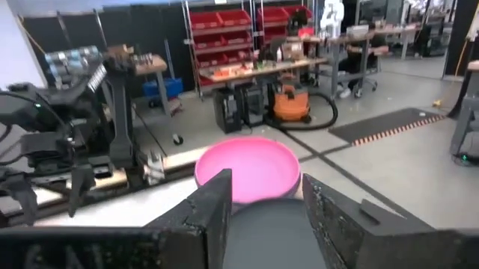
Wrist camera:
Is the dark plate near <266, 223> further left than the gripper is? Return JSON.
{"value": false}
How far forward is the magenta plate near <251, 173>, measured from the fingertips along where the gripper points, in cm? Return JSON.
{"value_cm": 32.8}
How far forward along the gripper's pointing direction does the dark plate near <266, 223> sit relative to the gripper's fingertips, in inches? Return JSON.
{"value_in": 7.5}
